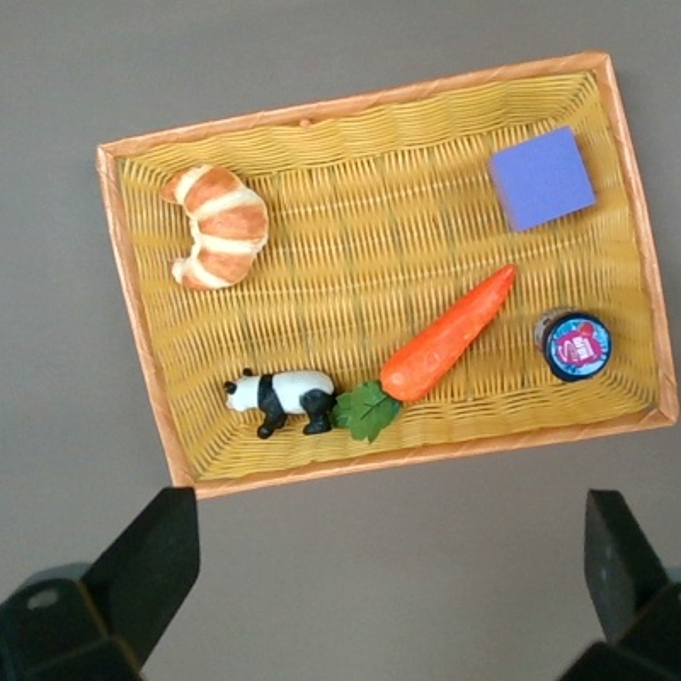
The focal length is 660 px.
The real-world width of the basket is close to 10.9 inches.
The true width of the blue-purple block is 2.5 inches.
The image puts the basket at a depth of 21.7 inches.
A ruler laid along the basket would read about 15.7 inches.
